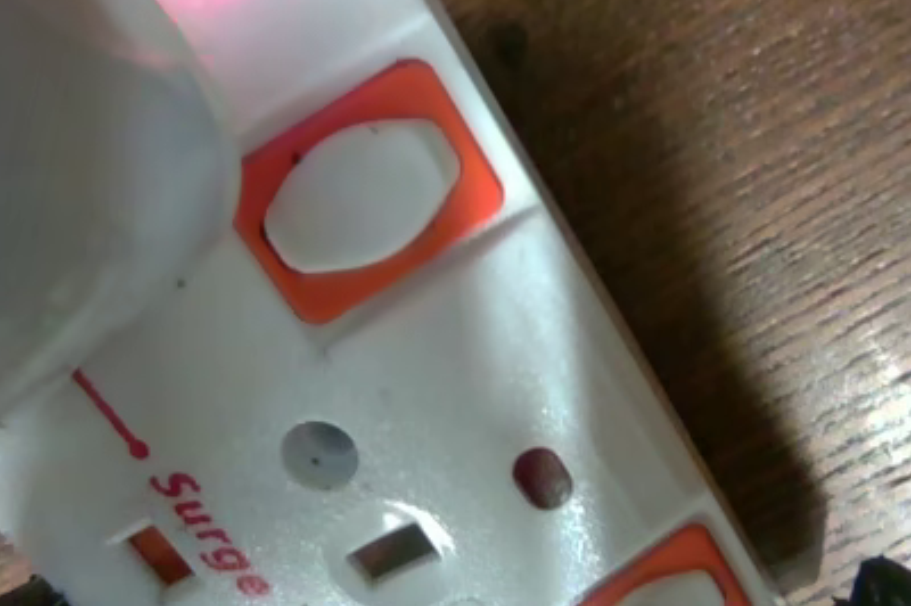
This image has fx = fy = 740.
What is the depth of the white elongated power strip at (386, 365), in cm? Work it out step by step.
Real span ≈ 6.4 cm
Edges: (36, 566), (578, 256)
Span in pixels = sqrt((578 - 36)^2 + (566 - 256)^2) = 624 px
Depth = focal length * real span / span in pixels = 740 * 6.4 / 624 = 7.6 cm
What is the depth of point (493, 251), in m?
0.066
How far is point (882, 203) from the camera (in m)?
0.086
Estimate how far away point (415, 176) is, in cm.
6.3
